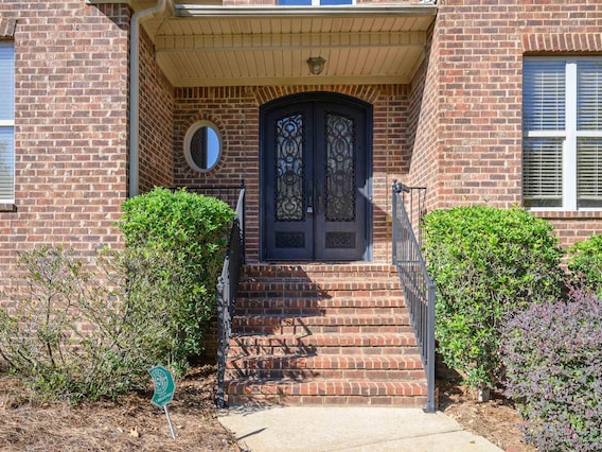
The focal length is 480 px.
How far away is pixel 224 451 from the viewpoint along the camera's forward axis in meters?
3.26

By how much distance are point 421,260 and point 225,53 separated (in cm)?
358

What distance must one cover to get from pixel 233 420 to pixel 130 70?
383 centimetres

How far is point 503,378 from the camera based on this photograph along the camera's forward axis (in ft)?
14.8

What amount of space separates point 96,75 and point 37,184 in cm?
135

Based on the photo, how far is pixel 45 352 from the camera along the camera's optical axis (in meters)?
3.94

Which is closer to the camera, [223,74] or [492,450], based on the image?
[492,450]

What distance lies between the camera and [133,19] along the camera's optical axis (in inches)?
207

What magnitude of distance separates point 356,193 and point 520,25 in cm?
293

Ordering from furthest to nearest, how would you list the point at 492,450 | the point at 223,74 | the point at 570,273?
1. the point at 223,74
2. the point at 570,273
3. the point at 492,450

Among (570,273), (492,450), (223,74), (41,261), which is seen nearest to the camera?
(492,450)

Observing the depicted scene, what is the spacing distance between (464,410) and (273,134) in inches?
178

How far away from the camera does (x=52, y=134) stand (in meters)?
5.29

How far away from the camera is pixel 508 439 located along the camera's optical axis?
3.64m

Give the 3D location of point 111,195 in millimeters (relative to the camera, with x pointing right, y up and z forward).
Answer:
(-2057, 329, 5228)

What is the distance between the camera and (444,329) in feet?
15.0

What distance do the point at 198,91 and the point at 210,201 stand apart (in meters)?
2.56

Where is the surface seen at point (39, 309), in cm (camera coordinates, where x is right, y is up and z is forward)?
(-217, -69, 401)

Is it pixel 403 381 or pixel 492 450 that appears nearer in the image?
pixel 492 450

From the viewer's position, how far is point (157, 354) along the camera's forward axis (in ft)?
13.7

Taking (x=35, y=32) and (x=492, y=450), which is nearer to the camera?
(x=492, y=450)

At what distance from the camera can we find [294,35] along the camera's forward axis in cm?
581

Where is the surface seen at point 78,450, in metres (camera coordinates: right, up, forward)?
(-1.45, -1.46, 3.14)
